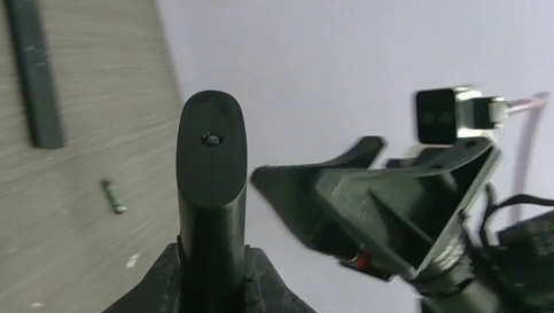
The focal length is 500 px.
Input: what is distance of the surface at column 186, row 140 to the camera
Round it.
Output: 10 centimetres.
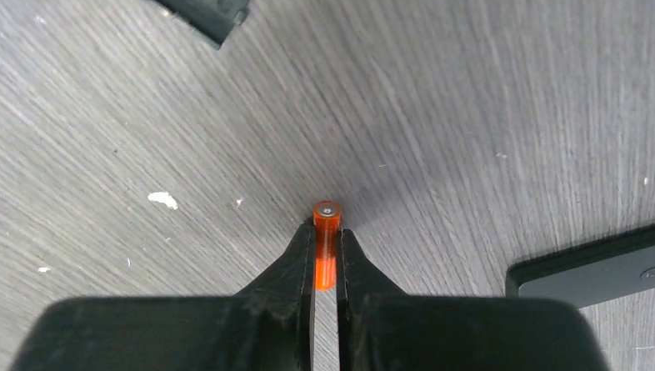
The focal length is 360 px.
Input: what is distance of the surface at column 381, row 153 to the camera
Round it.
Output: 13 centimetres.
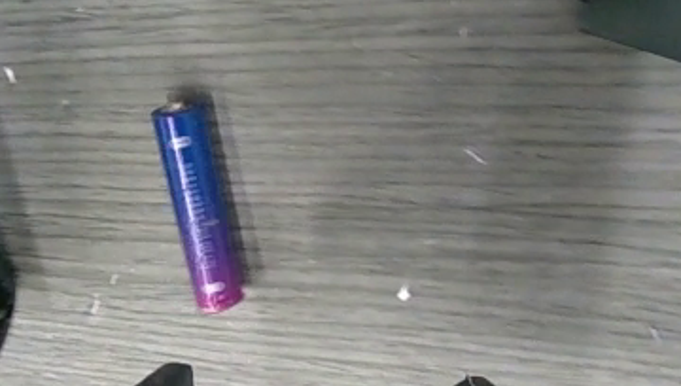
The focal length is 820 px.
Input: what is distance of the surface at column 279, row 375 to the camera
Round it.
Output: 18 centimetres.
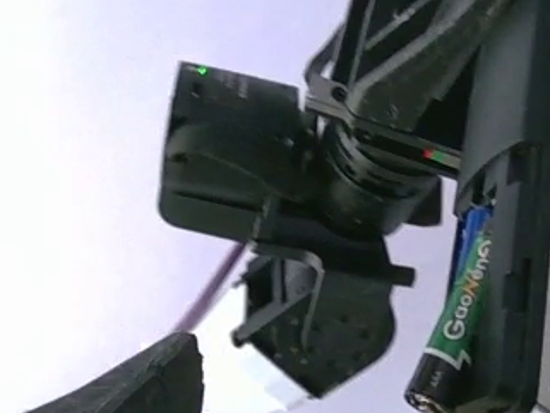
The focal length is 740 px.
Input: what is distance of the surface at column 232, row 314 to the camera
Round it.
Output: 39 centimetres.
